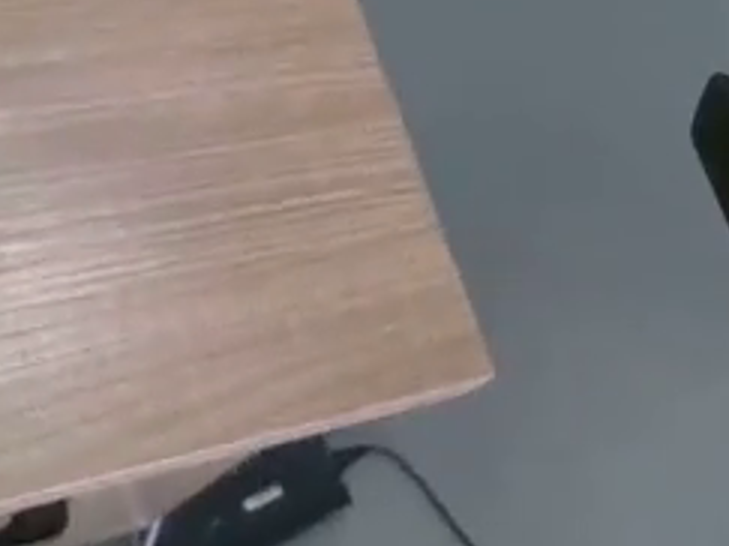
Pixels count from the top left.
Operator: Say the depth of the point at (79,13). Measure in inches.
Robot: 14.0 in
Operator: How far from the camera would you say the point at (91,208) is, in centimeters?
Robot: 33.7 cm
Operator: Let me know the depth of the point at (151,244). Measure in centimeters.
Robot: 34.0 cm
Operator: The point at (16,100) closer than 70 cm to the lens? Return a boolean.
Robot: true
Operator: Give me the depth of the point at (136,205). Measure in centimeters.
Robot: 34.3 cm
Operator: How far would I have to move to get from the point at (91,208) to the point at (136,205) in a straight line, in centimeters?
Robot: 1.6 cm
